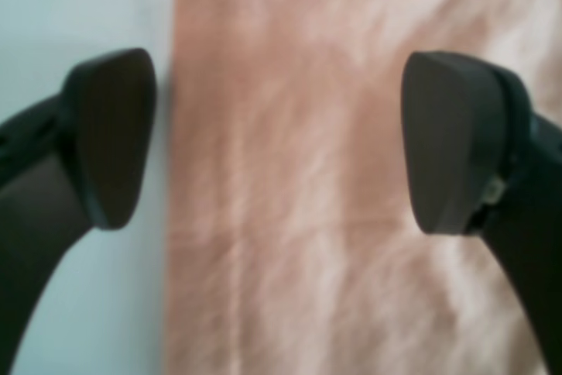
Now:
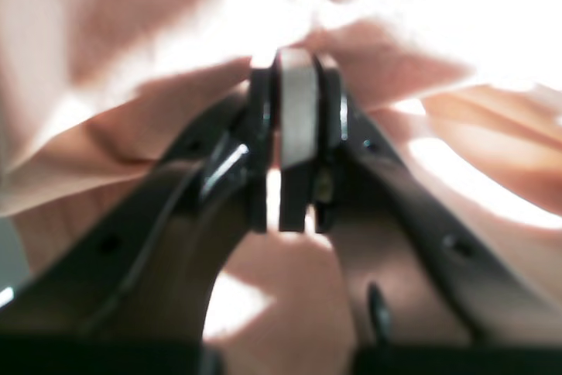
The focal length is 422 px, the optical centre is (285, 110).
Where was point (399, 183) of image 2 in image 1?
moved
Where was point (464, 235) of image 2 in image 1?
on the gripper
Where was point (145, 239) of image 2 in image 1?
on the gripper
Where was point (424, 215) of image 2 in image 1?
on the gripper
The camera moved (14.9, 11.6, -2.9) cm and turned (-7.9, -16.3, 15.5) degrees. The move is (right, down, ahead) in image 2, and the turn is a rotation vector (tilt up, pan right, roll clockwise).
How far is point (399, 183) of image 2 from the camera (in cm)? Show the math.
In image 1: it moved, so can't triangulate
Estimated depth ~ 7.6 cm
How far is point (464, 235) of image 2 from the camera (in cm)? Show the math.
In image 1: it moves with the camera, so can't triangulate
Estimated depth ~ 6.5 cm
